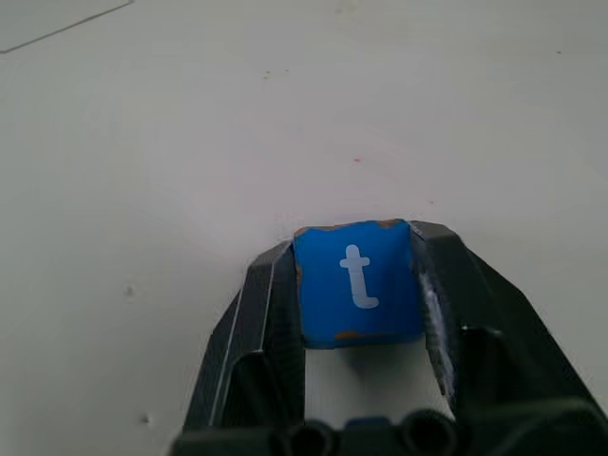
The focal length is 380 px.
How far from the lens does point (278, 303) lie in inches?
2.99

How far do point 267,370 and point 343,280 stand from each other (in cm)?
4.1

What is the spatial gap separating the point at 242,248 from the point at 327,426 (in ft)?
0.18

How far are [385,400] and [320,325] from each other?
0.02 metres

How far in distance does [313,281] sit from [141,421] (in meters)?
0.05

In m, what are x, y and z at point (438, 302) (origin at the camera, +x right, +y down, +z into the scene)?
(0.026, 0.014, 0.071)

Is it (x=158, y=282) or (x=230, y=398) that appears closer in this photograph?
(x=230, y=398)

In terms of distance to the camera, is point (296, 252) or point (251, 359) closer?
point (251, 359)

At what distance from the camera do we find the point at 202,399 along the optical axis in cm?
5.9

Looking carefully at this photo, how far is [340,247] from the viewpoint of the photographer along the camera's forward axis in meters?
0.10

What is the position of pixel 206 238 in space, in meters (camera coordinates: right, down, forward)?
(-0.027, 0.003, 0.110)

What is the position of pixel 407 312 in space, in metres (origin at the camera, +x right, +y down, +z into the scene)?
(0.027, 0.021, 0.093)

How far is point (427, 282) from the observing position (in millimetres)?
79

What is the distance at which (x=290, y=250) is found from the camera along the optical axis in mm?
103

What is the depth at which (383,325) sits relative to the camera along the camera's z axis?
93 mm

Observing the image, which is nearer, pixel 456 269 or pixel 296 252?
pixel 456 269

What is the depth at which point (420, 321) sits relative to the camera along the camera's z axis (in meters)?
0.09

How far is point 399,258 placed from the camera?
0.10 meters

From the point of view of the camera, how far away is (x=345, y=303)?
0.10m

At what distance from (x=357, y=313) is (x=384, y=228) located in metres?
0.02

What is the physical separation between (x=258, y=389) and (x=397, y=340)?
3.9 cm
